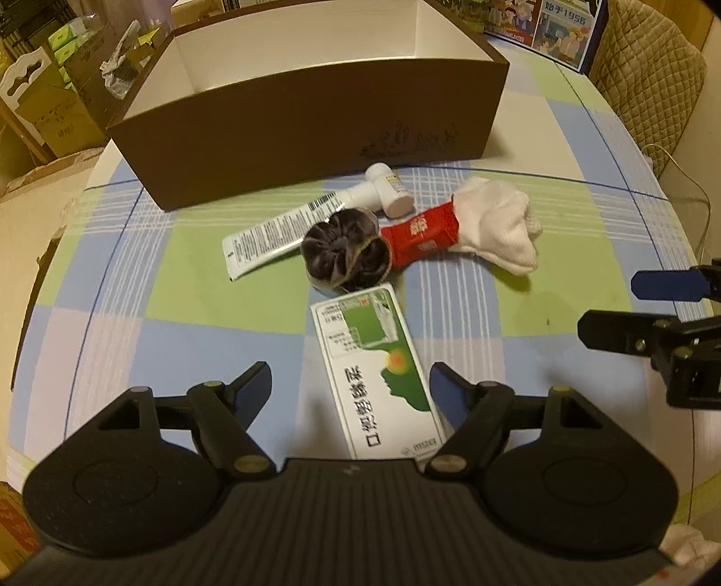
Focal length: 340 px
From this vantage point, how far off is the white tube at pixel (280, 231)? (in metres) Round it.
The white tube at pixel (280, 231) sits about 0.28m away.

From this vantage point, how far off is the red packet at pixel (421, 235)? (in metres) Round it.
The red packet at pixel (421, 235) sits about 0.24m away.

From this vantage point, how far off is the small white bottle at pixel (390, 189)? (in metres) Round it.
The small white bottle at pixel (390, 189) sits about 0.27m away.

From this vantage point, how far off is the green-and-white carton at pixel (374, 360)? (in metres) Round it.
The green-and-white carton at pixel (374, 360) sits about 0.20m away.

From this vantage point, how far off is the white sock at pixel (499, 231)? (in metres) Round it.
The white sock at pixel (499, 231) sits about 0.22m away.

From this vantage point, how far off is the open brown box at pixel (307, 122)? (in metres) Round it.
The open brown box at pixel (307, 122) sits about 0.25m away.

